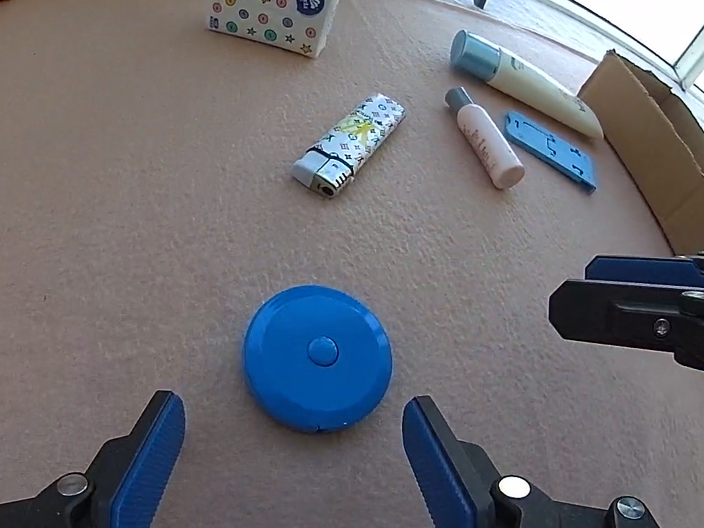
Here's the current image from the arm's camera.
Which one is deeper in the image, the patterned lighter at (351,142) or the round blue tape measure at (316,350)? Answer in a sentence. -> In terms of distance to the camera, between the round blue tape measure at (316,350) and the patterned lighter at (351,142) the larger belongs to the patterned lighter.
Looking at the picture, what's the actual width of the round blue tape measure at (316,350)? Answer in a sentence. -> The breadth of the round blue tape measure at (316,350) is about 4.9 centimeters.
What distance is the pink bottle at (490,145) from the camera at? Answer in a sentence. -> From the lens, the pink bottle at (490,145) is about 20.7 centimeters away.
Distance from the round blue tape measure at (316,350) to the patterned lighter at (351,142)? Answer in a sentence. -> The 3D distance between the patterned lighter at (351,142) and the round blue tape measure at (316,350) comes to 10.4 centimeters.
